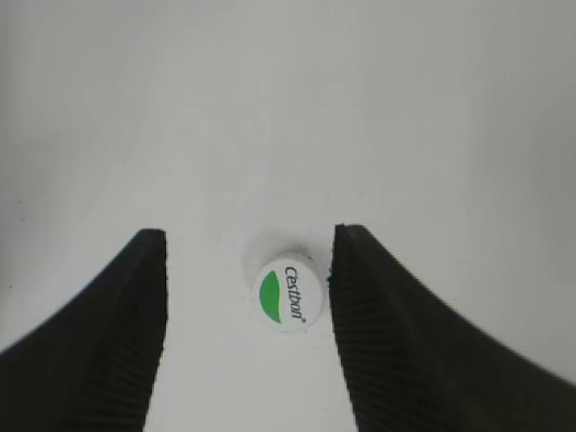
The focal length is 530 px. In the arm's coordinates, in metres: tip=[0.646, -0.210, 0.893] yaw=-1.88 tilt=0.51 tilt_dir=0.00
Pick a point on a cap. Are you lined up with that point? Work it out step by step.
Cap: pixel (288, 294)
Spot straight below the gripper: (288, 227)
Error right in the image ≈ 0.000 m
Error up in the image ≈ -0.027 m
Image right, in the arm's axes = (cos(yaw), sin(yaw)) = (cos(-1.88), sin(-1.88)) = (-0.304, -0.953)
Image up, in the arm's axes = (-sin(yaw), cos(yaw)) = (0.953, -0.304)
Move = error right × image right + error up × image up = 0.000 × (-0.304, -0.953) + (-0.027) × (0.953, -0.304) = (-0.026, 0.008) m
Target = tip + move = (0.646, -0.210) + (-0.026, 0.008) = (0.620, -0.202) m
Distance to move = √((-0.026)² + 0.008²) = 0.027 m
Lined up (within 0.02 m)? 0.027 ≥ 0.02, so no
